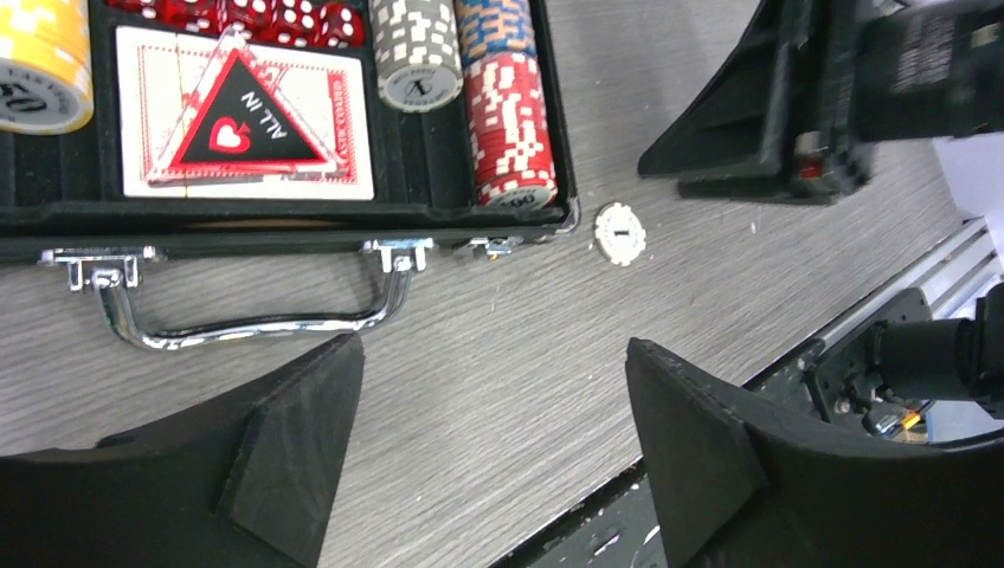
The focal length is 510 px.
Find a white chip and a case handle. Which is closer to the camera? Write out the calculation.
White chip: at (618, 233), depth ≈ 32.1 cm
Case handle: at (109, 278), depth ≈ 17.0 cm
Comparison: 17.0 < 32.1
Closer to the camera: case handle
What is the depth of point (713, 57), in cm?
39.7
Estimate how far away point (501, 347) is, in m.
0.270
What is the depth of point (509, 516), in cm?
25.8
